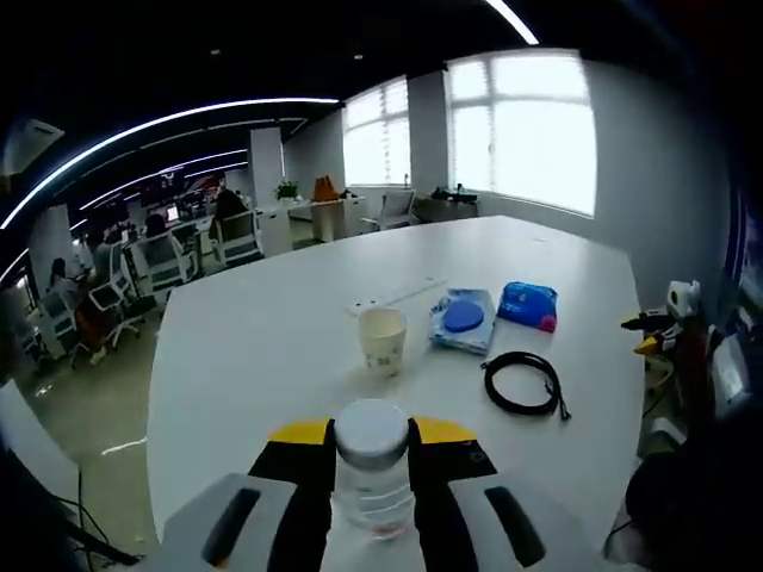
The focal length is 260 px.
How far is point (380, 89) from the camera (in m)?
3.197
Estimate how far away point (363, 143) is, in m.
4.021
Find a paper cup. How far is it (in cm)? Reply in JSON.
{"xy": [383, 324], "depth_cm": 36.8}
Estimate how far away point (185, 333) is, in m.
0.504
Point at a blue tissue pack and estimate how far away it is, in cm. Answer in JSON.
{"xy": [528, 304], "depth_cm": 45.7}
